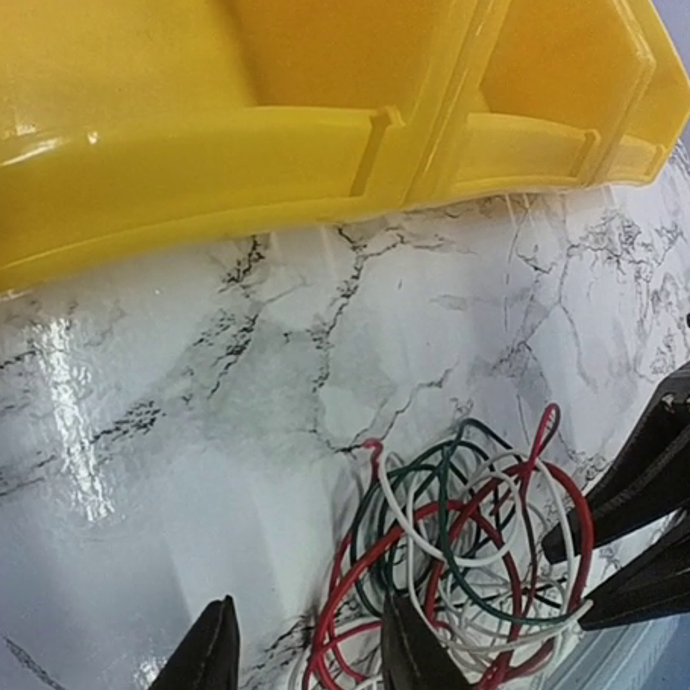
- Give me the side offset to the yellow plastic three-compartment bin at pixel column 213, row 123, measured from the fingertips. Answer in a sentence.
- That's 0.7 inches left.
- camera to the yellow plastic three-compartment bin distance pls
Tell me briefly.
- Depth: 3.2 inches.
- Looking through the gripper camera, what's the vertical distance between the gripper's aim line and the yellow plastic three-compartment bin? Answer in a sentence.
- Offset is 3.5 inches up.
